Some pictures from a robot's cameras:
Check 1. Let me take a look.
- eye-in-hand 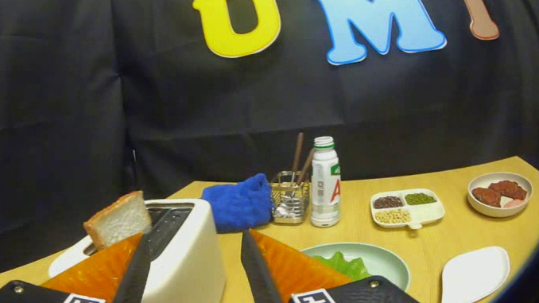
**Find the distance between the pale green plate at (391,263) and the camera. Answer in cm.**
32.2 centimeters

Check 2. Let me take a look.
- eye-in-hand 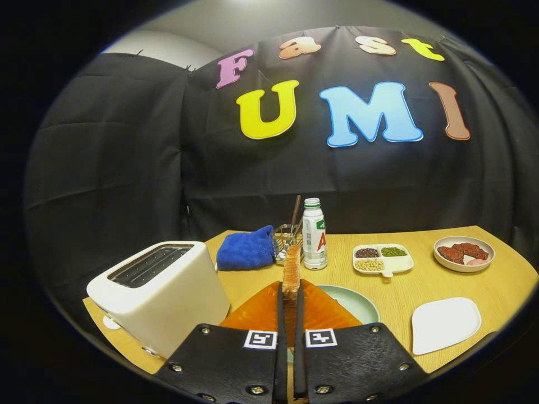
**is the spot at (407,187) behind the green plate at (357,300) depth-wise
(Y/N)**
Y

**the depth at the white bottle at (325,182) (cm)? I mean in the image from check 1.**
49.1 centimeters

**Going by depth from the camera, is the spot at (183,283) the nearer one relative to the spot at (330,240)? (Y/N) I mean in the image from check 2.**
Y

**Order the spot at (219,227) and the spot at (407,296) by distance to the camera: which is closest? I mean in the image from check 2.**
the spot at (407,296)

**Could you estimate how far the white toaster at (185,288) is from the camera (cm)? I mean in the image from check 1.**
19.0 centimeters

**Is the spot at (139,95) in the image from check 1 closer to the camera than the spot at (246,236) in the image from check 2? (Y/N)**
N

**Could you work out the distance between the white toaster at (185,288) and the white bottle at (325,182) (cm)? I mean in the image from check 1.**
35.4 centimeters

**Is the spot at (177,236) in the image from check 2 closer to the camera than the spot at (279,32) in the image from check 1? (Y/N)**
N

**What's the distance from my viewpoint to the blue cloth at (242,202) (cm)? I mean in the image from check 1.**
54.4 centimeters

